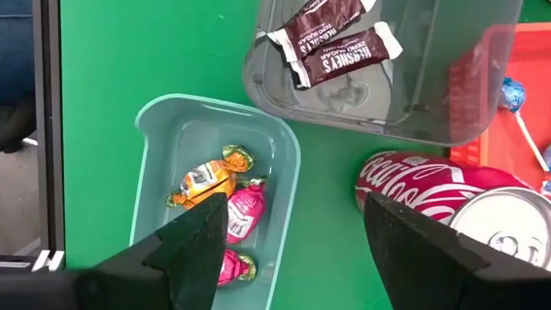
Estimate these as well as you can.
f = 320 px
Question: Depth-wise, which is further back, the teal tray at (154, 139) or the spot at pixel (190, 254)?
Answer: teal tray at (154, 139)

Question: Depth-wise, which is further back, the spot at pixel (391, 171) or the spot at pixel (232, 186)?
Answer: spot at pixel (232, 186)

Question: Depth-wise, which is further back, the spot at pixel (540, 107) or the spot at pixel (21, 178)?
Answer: spot at pixel (21, 178)

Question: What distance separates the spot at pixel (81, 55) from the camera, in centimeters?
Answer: 24.1

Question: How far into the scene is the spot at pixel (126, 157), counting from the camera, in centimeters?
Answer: 25.1

